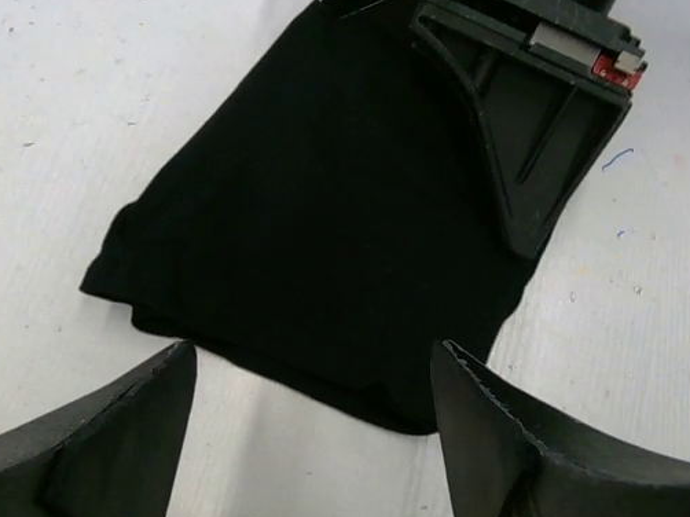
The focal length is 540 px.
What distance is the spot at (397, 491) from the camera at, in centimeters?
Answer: 24.2 centimeters.
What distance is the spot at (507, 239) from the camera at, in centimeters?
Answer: 25.1 centimeters.
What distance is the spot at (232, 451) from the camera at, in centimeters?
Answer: 24.2 centimeters.
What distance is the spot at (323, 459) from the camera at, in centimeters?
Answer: 24.4 centimeters.
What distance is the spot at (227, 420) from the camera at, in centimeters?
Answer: 24.6 centimeters.
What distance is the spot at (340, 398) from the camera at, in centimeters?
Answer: 25.0 centimeters.
